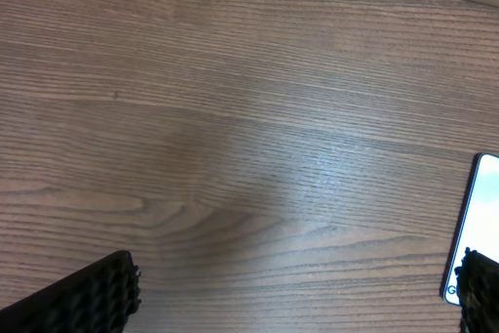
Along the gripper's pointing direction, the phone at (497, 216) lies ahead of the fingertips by 19 cm.
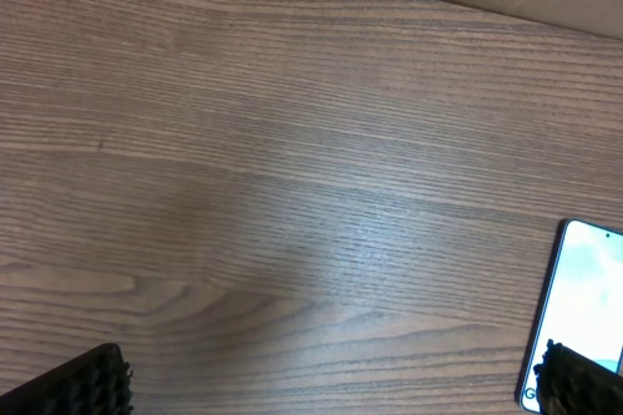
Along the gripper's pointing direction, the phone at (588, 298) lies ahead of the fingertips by 20 cm.
